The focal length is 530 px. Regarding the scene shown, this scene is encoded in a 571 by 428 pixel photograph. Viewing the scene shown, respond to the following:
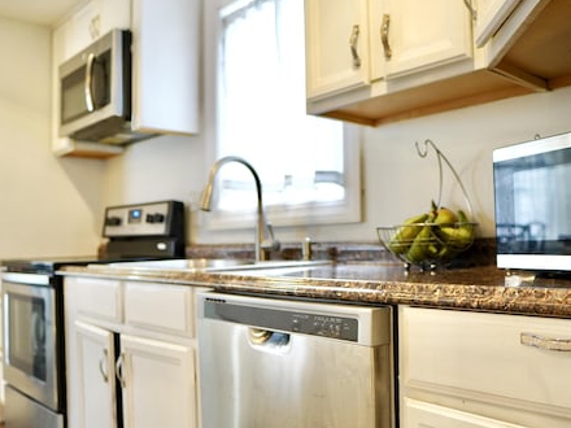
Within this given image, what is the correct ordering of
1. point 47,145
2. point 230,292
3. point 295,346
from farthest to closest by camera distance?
1. point 47,145
2. point 230,292
3. point 295,346

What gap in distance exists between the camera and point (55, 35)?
341cm

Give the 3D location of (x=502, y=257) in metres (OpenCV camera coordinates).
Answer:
(0.47, 0.09, 1.12)

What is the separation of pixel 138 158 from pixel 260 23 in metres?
1.24

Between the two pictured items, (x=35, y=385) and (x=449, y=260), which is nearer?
(x=449, y=260)

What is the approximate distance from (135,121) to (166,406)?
4.57 ft

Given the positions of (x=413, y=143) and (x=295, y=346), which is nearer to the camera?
(x=295, y=346)

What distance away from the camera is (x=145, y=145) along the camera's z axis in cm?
316

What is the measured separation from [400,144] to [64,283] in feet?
4.94

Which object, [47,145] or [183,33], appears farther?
[47,145]

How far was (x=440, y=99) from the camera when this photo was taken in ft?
5.34

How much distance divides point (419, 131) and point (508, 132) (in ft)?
1.04

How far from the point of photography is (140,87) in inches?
97.6

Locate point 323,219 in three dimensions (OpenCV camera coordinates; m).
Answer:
(0.15, 0.02, 2.07)

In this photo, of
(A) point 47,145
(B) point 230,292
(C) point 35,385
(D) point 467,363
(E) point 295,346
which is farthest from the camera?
(A) point 47,145

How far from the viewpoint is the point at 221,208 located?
8.49 ft

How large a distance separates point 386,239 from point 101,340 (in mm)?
1087

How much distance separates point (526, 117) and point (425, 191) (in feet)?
1.29

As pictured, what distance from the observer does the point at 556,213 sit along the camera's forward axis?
3.33 ft

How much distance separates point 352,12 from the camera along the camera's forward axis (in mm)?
1572

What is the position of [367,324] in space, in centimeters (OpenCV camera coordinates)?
(16, 21, 101)

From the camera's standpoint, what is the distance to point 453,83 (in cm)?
146

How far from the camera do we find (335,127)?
6.74 feet
